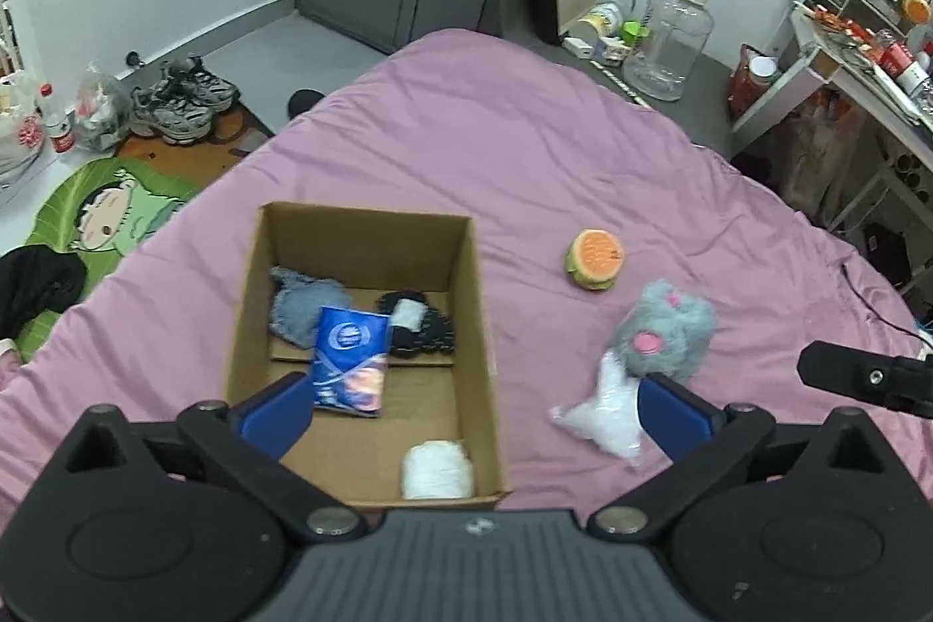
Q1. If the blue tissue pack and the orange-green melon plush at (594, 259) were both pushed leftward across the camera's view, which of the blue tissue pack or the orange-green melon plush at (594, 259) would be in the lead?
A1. the blue tissue pack

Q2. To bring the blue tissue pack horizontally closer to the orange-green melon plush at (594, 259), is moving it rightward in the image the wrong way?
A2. no

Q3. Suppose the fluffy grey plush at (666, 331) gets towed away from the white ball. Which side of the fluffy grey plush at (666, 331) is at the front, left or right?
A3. right

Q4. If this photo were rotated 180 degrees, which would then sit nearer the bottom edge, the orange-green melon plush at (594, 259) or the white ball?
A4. the orange-green melon plush

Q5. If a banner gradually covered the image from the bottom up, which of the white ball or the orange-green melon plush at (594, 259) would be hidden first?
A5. the white ball

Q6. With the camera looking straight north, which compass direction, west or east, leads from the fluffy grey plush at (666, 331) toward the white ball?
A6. west

